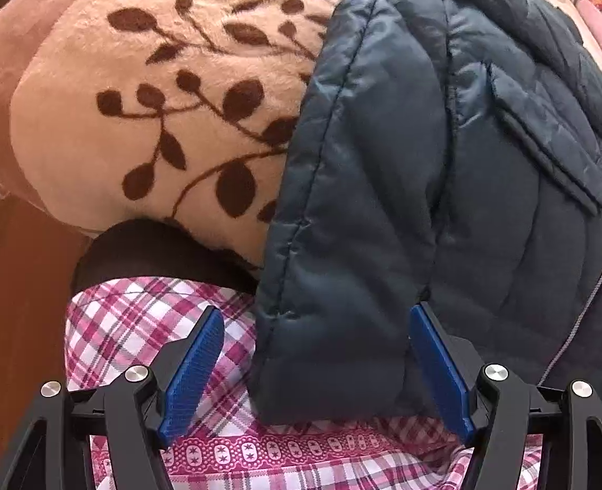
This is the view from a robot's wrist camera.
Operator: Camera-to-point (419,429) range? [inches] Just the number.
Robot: 8.3
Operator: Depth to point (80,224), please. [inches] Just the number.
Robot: 7.9
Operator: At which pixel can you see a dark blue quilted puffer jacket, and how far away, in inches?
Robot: (469,167), 5.8 inches
